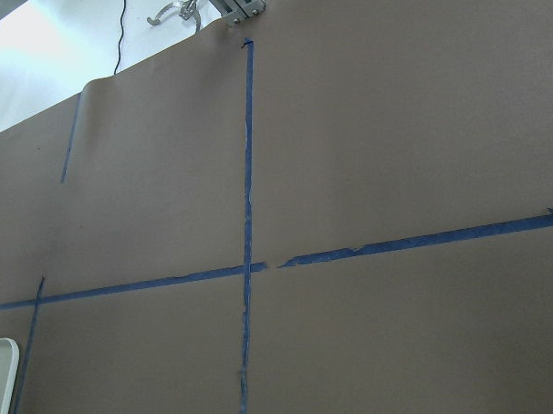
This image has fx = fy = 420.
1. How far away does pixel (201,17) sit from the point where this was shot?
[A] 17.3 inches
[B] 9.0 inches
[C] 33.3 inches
[C] 33.3 inches
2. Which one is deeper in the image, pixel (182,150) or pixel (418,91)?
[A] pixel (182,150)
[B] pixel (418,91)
[A] pixel (182,150)
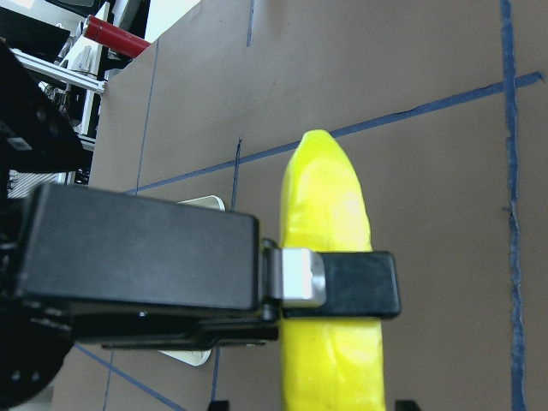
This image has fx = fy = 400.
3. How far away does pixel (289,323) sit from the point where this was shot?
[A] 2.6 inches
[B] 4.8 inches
[B] 4.8 inches
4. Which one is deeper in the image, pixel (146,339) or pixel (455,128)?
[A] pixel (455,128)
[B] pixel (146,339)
[A] pixel (455,128)
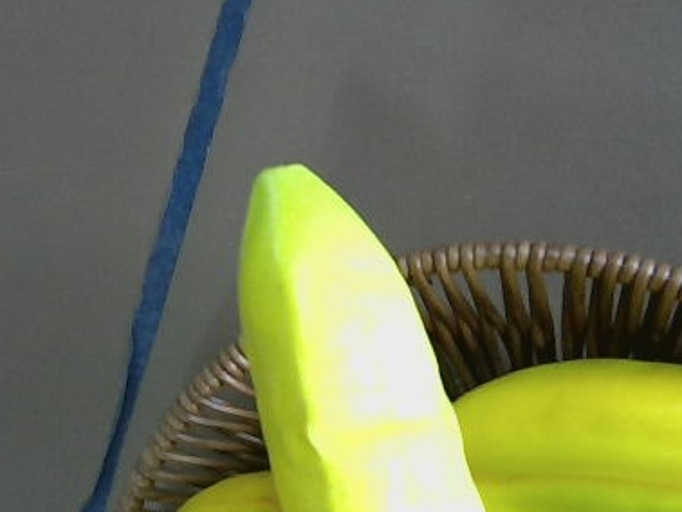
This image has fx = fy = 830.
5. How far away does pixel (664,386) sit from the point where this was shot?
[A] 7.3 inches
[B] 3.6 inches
[A] 7.3 inches
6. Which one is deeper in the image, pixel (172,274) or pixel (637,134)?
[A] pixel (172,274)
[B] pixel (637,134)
[A] pixel (172,274)
